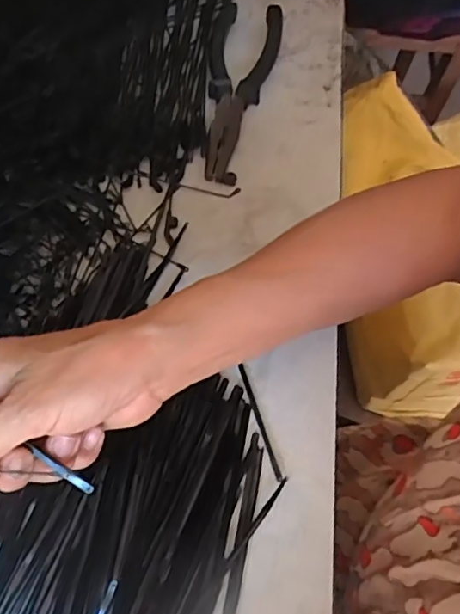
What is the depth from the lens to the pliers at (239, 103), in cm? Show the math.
Opposite edges: (269, 6), (233, 185)
Actual span across the view ≈ 14.7 cm
Apparent span = √((269 - 233)² + (185 - 6)²) = 183 px
Focal length ≈ 550 px
Distance from the camera = focal length · actual span / apparent span = 550 · 14.7 / 183 = 44.2 cm
